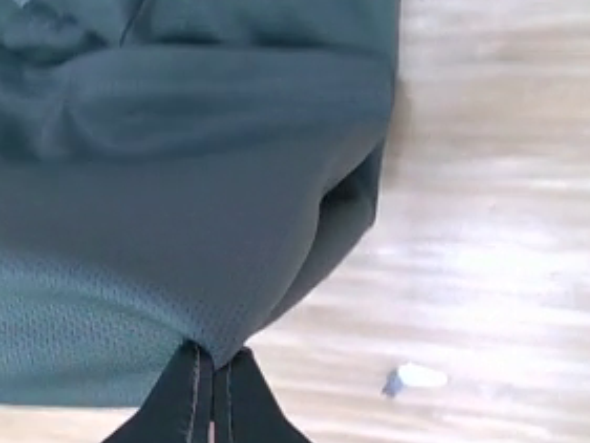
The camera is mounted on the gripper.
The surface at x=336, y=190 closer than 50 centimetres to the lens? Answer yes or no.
Yes

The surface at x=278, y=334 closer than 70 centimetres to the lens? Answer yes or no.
Yes

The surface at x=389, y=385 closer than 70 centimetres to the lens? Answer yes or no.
Yes

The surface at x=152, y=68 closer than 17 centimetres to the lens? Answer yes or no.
No

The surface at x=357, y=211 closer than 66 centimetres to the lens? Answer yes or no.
Yes

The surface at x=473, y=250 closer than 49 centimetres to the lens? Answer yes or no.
Yes

